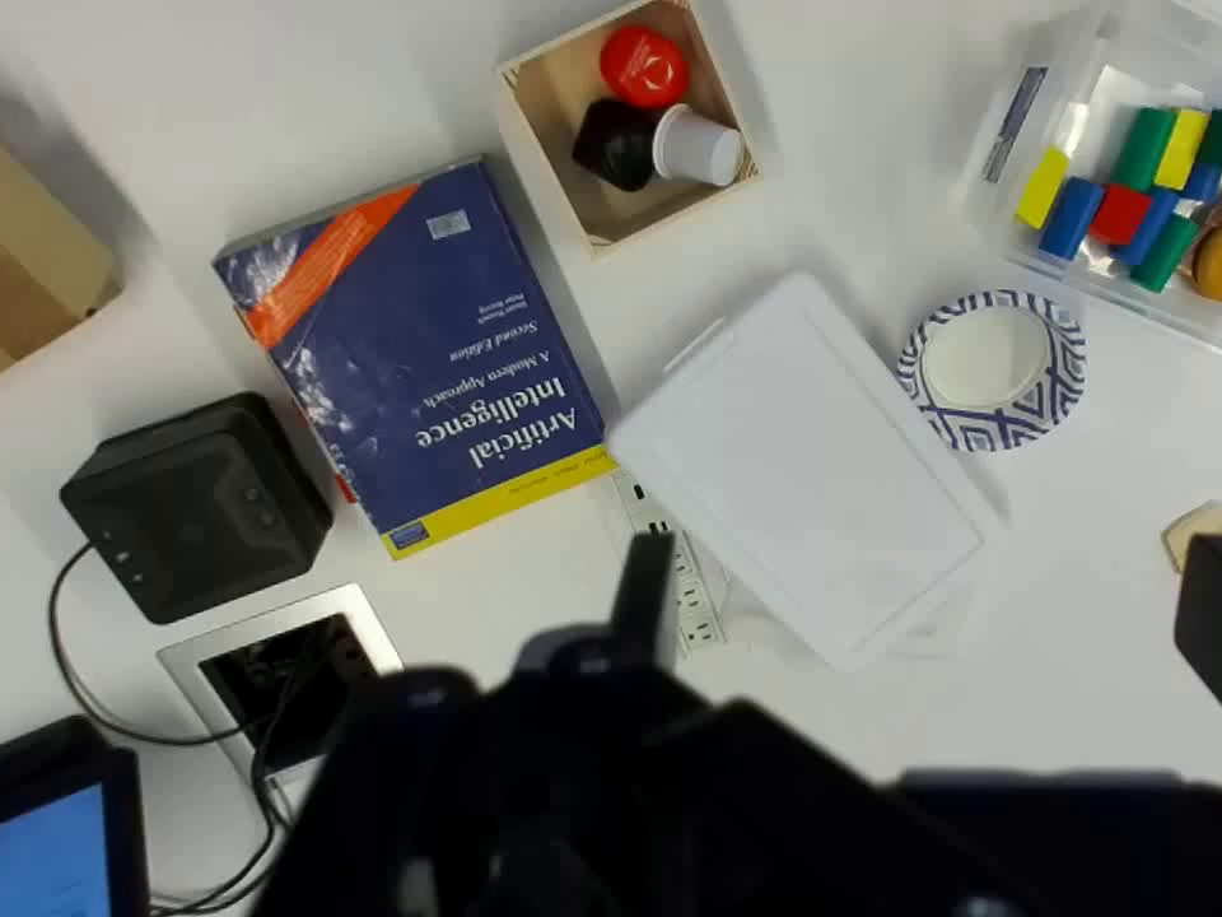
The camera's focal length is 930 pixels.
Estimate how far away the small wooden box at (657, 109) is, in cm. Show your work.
True span ≈ 13.2 cm
Endpoints: (548, 160), (722, 79)
Span in the image = sqrt((722 - 548)^2 + (160 - 79)^2) = 192 px
Depth = focal length * true span / span in the image = 930 * 13.2 / 192 = 63.9 cm
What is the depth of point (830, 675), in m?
0.92
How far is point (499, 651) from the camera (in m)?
0.82
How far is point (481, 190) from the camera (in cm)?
61.8
